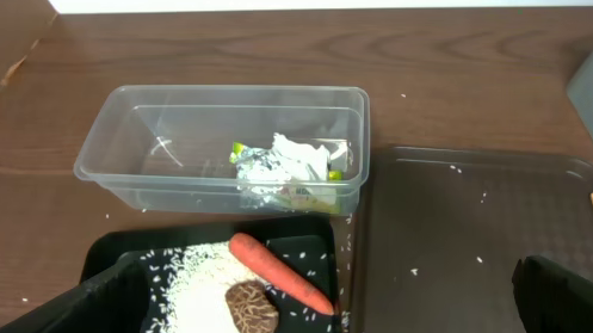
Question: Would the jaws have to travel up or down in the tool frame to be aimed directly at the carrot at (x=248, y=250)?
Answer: Shift down.

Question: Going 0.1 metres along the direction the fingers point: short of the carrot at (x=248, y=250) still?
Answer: Yep.

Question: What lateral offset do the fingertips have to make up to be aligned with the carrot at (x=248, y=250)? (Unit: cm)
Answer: Just about 9.1 centimetres to the left.

